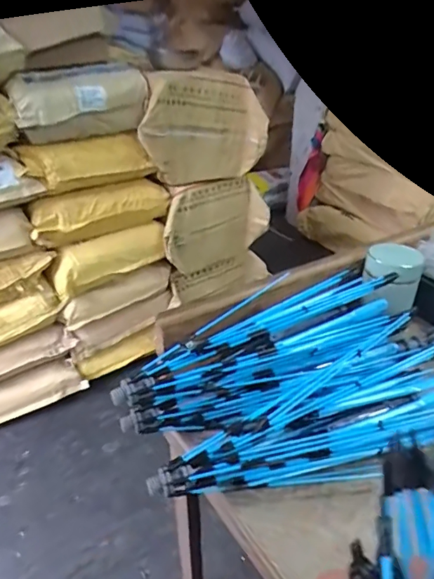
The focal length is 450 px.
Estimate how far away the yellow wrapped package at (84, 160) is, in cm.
134.2
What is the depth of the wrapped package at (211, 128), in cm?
136.0
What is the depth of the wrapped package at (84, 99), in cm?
126.5
